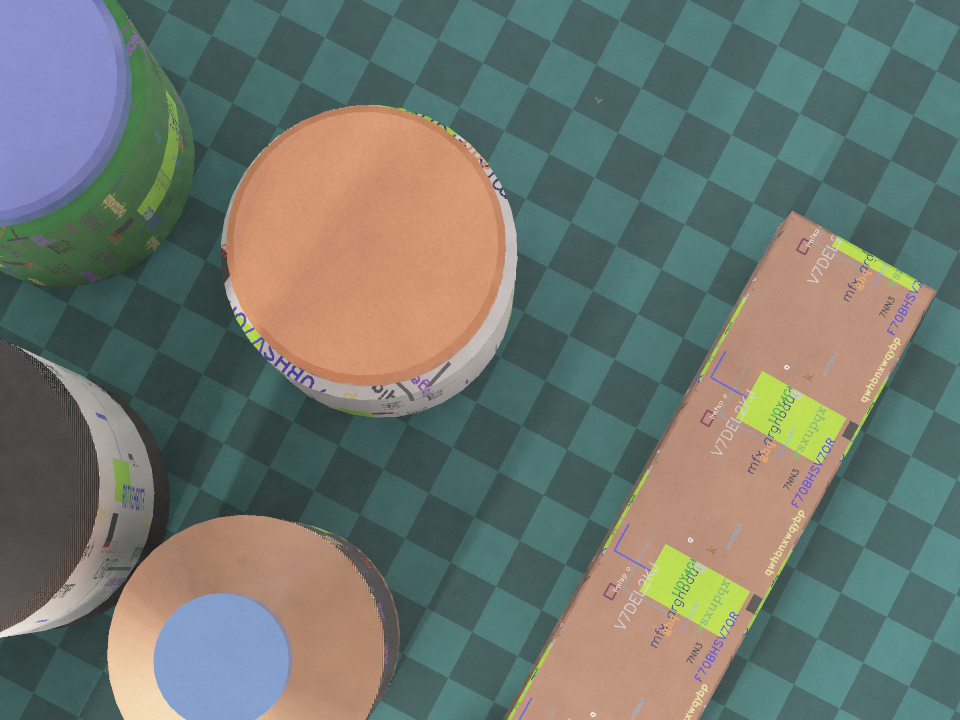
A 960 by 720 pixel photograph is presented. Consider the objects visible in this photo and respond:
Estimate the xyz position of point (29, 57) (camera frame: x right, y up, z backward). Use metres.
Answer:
(-0.111, 0.075, -0.692)

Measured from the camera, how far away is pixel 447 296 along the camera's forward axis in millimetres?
713

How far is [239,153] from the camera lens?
2.729 feet

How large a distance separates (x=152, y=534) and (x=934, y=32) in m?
0.27

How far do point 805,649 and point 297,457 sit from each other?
0.522ft

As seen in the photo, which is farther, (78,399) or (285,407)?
(285,407)

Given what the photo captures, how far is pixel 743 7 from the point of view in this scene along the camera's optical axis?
83.5cm

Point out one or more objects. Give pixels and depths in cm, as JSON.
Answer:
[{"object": "bottle", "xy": [253, 626], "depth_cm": 62.2}]

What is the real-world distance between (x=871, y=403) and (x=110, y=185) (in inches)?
8.86

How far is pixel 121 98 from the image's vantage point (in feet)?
2.27

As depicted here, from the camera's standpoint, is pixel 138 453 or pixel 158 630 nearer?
pixel 158 630

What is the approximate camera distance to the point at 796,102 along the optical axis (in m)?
0.83

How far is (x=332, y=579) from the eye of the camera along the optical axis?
673mm

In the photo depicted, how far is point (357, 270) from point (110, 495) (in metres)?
0.09

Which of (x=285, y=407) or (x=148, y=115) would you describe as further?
(x=285, y=407)

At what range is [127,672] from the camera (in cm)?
67.0

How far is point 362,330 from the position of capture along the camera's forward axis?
71.3 cm

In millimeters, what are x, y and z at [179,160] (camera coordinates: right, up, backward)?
(-85, 56, -790)
